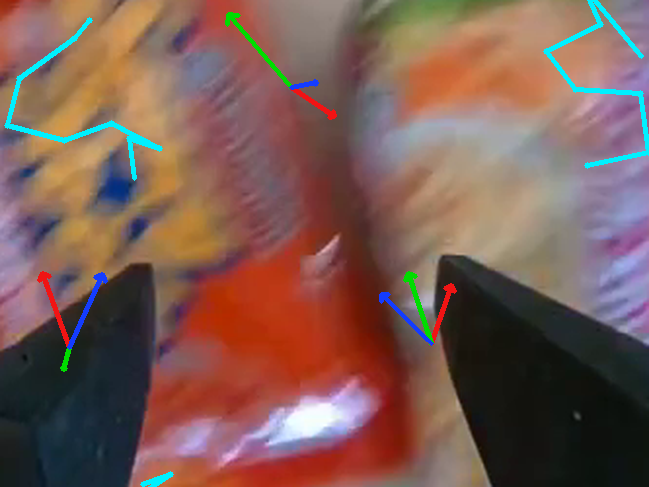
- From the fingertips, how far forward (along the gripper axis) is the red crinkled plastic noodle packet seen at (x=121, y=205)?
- 0.04 m
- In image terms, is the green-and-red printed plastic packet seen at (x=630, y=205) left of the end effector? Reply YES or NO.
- NO
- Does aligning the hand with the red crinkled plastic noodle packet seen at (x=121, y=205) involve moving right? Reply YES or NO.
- NO
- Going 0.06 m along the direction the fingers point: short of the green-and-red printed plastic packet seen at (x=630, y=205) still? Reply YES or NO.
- NO
